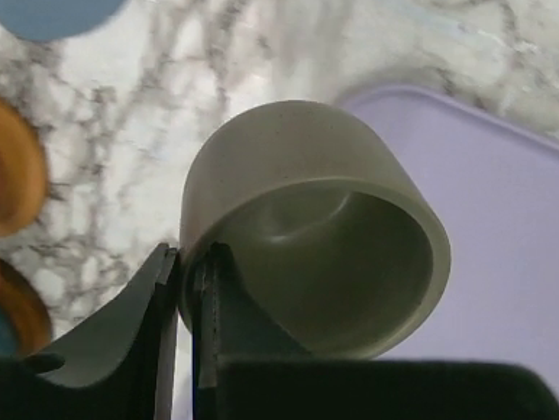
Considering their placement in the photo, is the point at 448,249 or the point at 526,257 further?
the point at 526,257

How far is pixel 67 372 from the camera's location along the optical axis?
2.66 inches

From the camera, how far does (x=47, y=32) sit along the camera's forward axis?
264 mm

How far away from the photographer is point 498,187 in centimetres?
27.8

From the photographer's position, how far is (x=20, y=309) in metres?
0.336

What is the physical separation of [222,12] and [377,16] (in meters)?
0.069

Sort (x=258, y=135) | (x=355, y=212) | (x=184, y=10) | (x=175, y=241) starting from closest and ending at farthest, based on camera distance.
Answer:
(x=258, y=135) < (x=355, y=212) < (x=184, y=10) < (x=175, y=241)

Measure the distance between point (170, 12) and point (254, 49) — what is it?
0.043 m

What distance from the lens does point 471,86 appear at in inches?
10.19

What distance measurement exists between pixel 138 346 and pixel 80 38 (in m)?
0.223

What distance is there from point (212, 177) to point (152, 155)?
16.2 cm

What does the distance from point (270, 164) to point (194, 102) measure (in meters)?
0.156

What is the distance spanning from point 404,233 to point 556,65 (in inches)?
5.69

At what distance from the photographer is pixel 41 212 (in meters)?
0.314

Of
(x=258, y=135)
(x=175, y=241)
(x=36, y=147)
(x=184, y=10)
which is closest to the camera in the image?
(x=258, y=135)

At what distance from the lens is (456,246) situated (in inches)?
11.61

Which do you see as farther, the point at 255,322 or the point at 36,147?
the point at 36,147

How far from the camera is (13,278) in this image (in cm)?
33.1

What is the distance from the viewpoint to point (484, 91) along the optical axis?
26.0 centimetres

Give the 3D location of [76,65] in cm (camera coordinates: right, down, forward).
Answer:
(-10.1, -7.2, 27.1)

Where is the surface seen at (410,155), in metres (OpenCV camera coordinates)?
(0.061, -0.026, 0.274)

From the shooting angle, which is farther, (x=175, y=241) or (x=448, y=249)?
(x=175, y=241)

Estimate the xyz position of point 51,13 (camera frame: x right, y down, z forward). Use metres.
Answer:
(-0.109, -0.094, 0.259)
